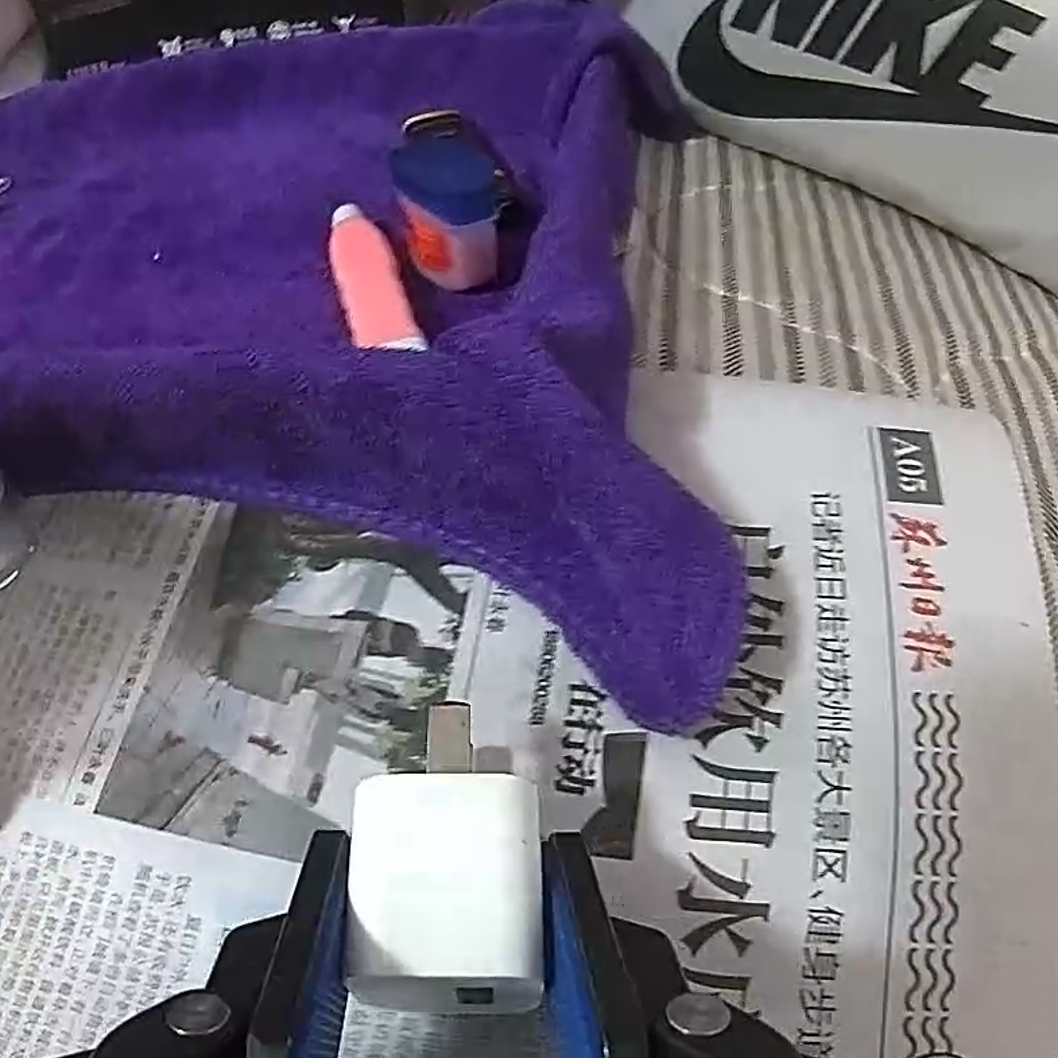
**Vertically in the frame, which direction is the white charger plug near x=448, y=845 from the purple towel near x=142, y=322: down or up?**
down

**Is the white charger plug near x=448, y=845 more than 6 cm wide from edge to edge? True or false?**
false

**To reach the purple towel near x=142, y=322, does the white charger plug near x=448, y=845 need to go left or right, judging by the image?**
left

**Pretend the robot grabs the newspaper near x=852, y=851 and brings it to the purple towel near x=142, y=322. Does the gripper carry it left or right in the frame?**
left

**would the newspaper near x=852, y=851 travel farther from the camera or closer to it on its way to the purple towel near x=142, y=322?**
farther

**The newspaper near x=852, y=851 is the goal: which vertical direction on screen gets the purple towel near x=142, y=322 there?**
down

